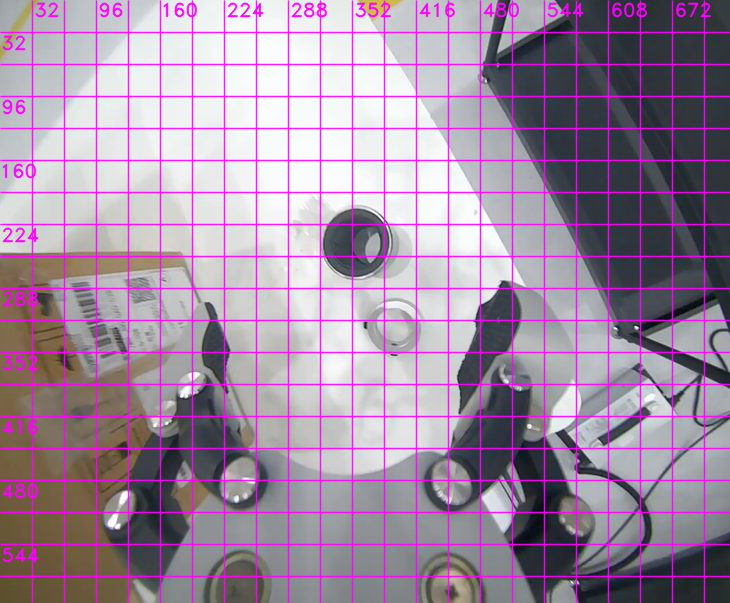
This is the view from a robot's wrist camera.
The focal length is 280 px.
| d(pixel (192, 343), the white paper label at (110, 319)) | 18.4 cm. |
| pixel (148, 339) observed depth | 23.2 cm. |
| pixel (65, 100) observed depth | 30.2 cm. |
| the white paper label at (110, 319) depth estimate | 20.5 cm. |
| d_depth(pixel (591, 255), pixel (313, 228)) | 40.0 cm. |
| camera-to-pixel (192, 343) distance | 9.2 cm. |
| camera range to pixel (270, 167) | 26.3 cm. |
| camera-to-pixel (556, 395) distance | 7.3 cm. |
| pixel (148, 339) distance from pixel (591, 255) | 87.5 cm. |
